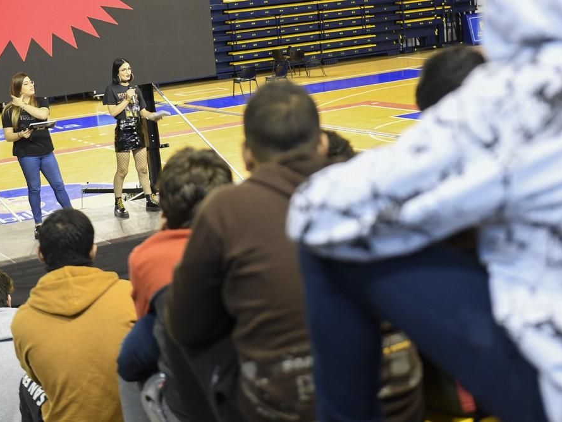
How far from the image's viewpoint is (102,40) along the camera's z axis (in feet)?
21.5

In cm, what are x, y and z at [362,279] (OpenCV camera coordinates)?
(10, 8, 91)

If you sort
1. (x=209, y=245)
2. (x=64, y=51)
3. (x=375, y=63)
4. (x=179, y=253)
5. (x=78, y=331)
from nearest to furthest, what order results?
(x=209, y=245) < (x=179, y=253) < (x=78, y=331) < (x=64, y=51) < (x=375, y=63)

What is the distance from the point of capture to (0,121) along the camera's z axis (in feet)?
52.4

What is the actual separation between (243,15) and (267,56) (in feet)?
4.06

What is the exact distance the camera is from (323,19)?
20734 millimetres

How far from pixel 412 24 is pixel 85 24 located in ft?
55.4

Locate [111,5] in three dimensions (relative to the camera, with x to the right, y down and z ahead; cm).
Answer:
(-145, -176, 654)

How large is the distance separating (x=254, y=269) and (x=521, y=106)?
60 cm

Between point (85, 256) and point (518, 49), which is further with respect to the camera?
point (85, 256)

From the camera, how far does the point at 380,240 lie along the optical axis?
0.89 m

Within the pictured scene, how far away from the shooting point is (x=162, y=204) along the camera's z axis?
76.6 inches

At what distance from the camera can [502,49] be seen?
915 millimetres

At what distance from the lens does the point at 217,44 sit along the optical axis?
19918 mm

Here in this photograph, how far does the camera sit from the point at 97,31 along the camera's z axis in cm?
653

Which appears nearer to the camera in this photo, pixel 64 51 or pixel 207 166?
pixel 207 166

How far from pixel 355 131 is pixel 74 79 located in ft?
17.2

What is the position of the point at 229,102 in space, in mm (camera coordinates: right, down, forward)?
(-1051, -2220, 15659)

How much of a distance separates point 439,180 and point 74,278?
1665 mm

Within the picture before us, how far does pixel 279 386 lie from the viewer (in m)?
1.35

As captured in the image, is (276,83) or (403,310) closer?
(403,310)

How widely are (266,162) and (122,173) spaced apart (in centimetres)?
591

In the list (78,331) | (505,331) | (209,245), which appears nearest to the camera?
(505,331)
